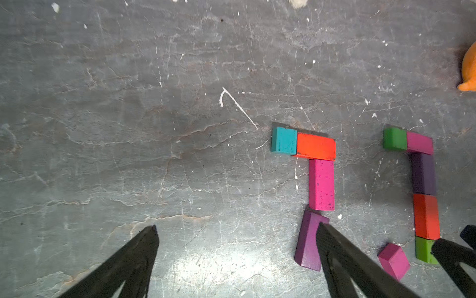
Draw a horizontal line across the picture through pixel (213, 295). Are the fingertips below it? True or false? False.
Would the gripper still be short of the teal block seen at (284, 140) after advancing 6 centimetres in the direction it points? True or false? true
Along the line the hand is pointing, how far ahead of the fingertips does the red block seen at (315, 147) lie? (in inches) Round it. The red block seen at (315, 147): 5 inches.
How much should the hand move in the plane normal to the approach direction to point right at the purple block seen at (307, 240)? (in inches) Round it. To line the gripper up with the purple block seen at (307, 240) in its own frame, it should move 3 inches to the right and 4 inches down.
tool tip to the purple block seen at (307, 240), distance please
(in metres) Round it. Distance is 0.15 metres.
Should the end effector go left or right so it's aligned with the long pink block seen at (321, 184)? Looks like right.
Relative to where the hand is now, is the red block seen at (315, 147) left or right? The answer is right.
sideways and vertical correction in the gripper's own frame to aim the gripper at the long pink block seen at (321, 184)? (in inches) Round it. You'd move 4 inches to the right and 2 inches down.
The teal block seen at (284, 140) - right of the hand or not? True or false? true
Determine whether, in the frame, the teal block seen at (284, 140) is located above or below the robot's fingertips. In the frame, the teal block seen at (284, 140) is above the robot's fingertips.
